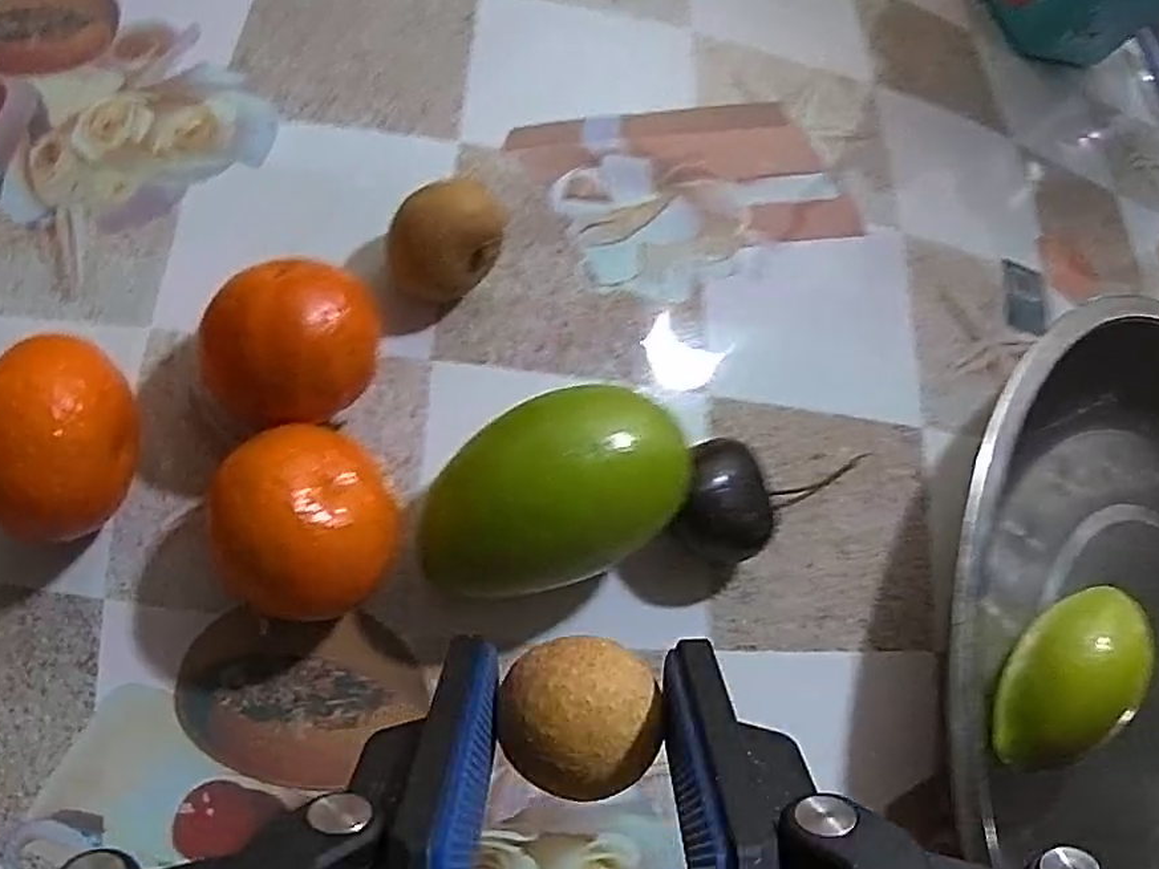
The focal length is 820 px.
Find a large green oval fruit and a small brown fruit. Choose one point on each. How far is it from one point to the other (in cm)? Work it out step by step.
Large green oval fruit: at (552, 491), depth ≈ 14.9 cm
Small brown fruit: at (445, 239), depth ≈ 16.9 cm
Offset across the image ≈ 5.7 cm
Depth offset = 16.9 - 14.9 = 2.0 cm
Distance = √(offset across the image² + depth offset²) = √(5.7² + 2.0²) = 6.0 cm
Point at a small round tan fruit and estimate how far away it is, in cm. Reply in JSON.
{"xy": [580, 717], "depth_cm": 10.7}
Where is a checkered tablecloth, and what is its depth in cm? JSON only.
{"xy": [422, 41], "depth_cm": 20.9}
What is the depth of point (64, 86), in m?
0.178
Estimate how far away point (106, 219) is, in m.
0.172
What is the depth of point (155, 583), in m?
0.154
